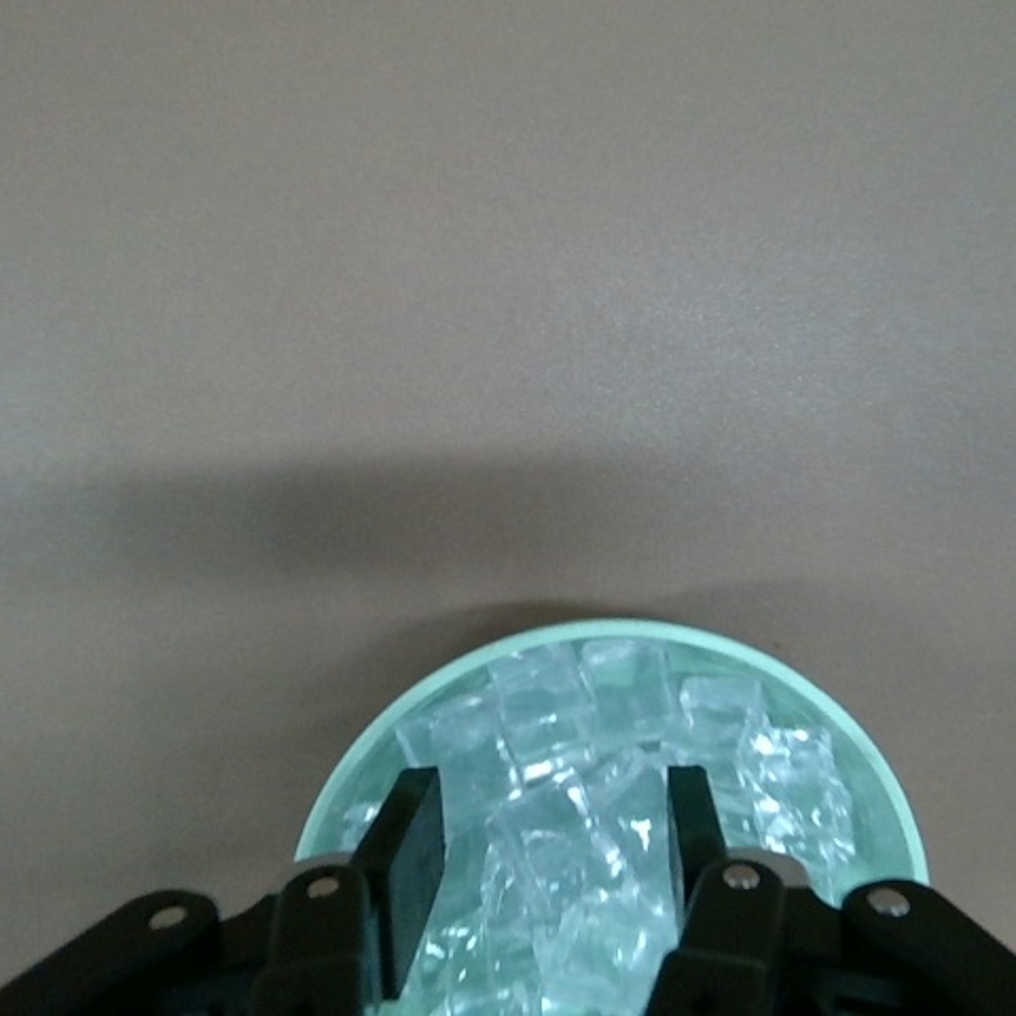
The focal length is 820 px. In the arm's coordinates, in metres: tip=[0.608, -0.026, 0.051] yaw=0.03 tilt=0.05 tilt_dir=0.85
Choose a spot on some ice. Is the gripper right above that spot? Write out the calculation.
Ice: at (547, 710)
Spot straight below the gripper: (553, 787)
Error right in the image ≈ -0.001 m
Error up in the image ≈ 0.017 m
Image right, in the arm's axes = (cos(yaw), sin(yaw)) = (cos(0.03), sin(0.03)) = (1.000, 0.030)
Image up, in the arm's axes = (-sin(yaw), cos(yaw)) = (-0.030, 1.000)
Move = error right · image right + error up · image up = -0.001 · (1.000, 0.030) + 0.017 · (-0.030, 1.000) = (-0.002, 0.017) m
Target = tip + move = (0.608, -0.026) + (-0.002, 0.017) = (0.606, -0.009) m
Length of the move = √((-0.002)² + 0.017²) = 0.017 m
Lined up (within 0.02 m)? 0.017 < 0.02, so yes
